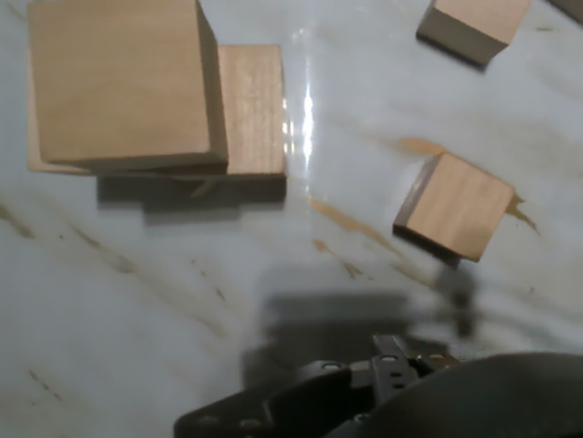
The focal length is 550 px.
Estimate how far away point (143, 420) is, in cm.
37.7
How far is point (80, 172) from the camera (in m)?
0.27
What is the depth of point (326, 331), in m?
0.38
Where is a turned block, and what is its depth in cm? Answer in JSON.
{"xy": [473, 26], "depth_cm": 32.2}
